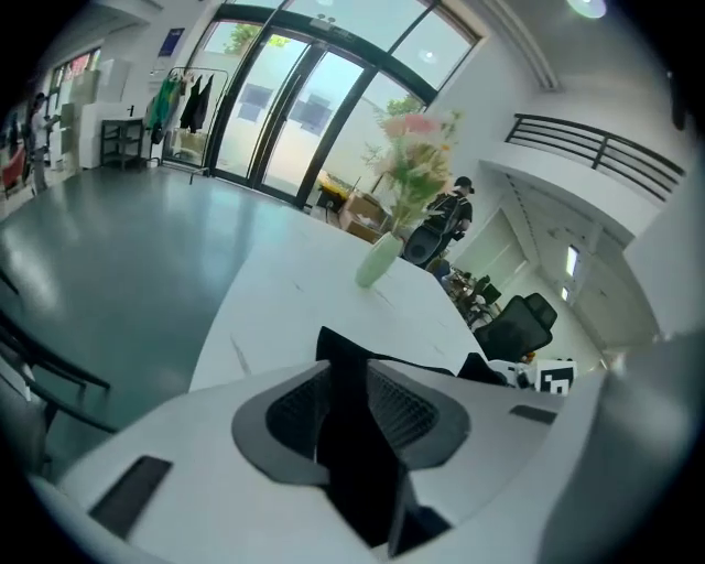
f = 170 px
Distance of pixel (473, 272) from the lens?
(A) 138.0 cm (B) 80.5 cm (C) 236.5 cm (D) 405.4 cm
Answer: (D)
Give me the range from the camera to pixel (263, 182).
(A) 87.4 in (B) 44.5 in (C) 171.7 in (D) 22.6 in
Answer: (A)
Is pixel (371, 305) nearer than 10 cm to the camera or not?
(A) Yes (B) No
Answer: (B)
